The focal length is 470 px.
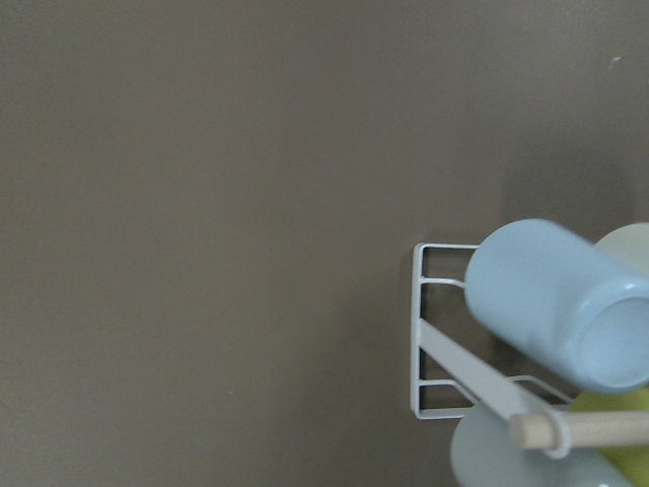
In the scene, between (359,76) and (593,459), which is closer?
(593,459)

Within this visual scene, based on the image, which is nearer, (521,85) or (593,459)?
(593,459)

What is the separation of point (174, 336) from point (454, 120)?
25.4 centimetres

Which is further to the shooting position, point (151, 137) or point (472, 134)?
point (472, 134)

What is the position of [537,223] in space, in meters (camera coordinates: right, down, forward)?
(0.120, -0.013, 0.265)

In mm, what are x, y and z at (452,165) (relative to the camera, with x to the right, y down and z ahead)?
(94, -59, 348)

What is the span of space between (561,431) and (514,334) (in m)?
0.061

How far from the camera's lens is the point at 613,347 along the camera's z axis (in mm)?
201

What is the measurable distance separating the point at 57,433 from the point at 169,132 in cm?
22.3

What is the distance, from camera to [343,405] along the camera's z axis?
13.84 inches

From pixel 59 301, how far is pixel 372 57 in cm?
27.6

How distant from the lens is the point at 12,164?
31.1 cm

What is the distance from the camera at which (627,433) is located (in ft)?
0.623

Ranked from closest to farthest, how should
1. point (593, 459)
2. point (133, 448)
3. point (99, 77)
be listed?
point (593, 459) < point (99, 77) < point (133, 448)

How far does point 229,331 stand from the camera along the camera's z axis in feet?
1.106

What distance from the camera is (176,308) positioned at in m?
0.331

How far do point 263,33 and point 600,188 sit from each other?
278 mm

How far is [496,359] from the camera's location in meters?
0.364

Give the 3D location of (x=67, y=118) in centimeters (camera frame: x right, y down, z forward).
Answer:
(-17.1, -8.5, 31.3)

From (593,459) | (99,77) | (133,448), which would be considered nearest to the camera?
(593,459)

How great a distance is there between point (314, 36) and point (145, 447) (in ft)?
1.032

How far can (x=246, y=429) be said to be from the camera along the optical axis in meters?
0.344

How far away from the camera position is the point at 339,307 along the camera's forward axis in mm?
346
